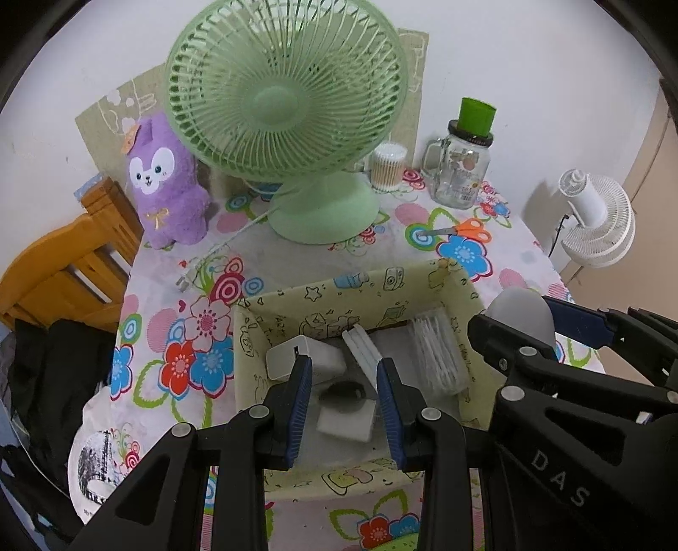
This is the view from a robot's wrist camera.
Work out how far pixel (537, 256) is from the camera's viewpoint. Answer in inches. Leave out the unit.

13.4

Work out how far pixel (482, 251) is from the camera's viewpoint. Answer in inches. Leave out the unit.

13.6

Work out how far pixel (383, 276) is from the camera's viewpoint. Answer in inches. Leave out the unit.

8.1

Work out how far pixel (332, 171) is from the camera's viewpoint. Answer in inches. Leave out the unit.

10.2

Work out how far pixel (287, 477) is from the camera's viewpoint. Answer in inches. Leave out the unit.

6.4

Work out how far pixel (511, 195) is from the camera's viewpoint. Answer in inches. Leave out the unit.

23.1

